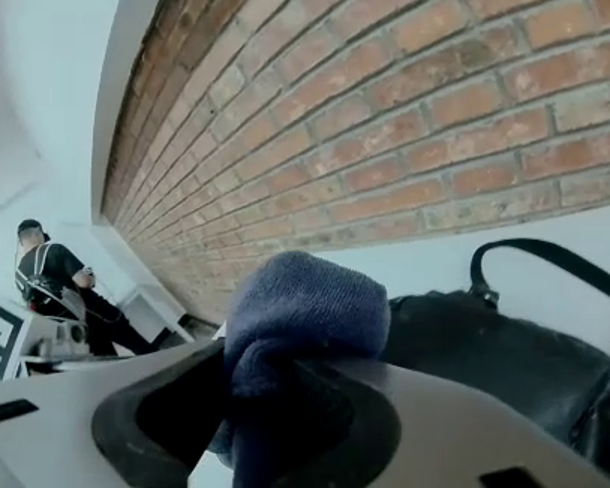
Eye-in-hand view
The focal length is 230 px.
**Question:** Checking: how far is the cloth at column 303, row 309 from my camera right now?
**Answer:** 3.6 in.

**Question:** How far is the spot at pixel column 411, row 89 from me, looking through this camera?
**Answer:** 11.7 in.

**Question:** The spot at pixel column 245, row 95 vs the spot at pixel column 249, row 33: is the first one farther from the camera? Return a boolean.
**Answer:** True

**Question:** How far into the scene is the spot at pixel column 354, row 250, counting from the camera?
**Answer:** 21.6 in.

